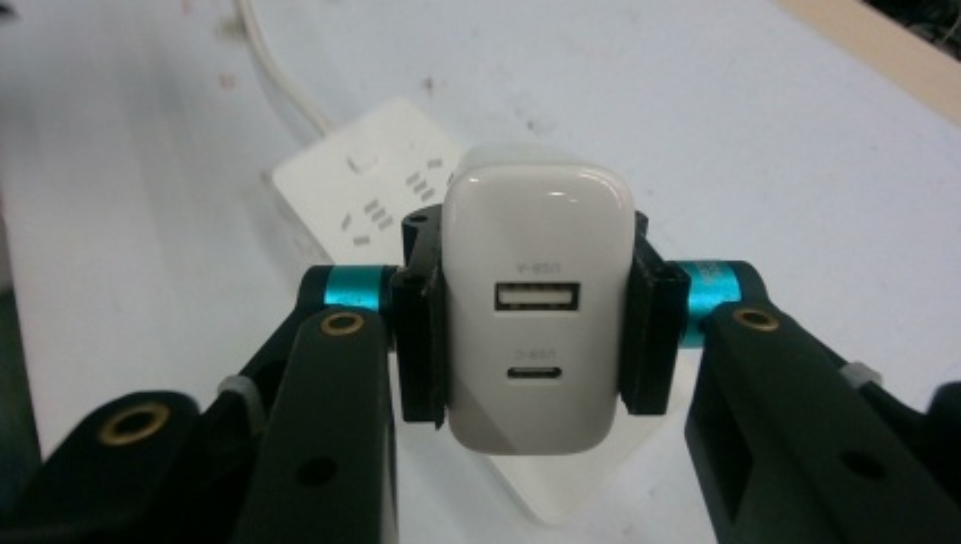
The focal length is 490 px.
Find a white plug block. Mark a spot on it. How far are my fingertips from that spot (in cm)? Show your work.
Where the fingertips would meet: pixel (518, 300), depth ≈ 11.2 cm
White plug block: pixel (372, 175), depth ≈ 25.1 cm
Ahead = object depth - fingertip depth = 25.1 - 11.2 = 13.9 cm
Right of the fingertips ≈ -6.3 cm
Down from the fingertips ≈ -5.5 cm
Straight-line distance = sqrt(ahead^2 + right^2 + down^2) = sqrt(13.9^2 + (-6.3)^2 + (-5.5)^2) = 16.2 cm
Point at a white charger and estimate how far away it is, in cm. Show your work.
Location: (538, 209)
Edges: (447, 300), (622, 300)
Size in the image = 622 - 447 = 175 px
Real size ≈ 3.2 cm
Distance from the camera = focal length * real size / size in the image = 490 * 3.2 / 175 = 9.0 cm
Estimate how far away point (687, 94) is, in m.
0.308
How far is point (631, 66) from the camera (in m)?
0.322
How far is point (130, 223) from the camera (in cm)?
28.2
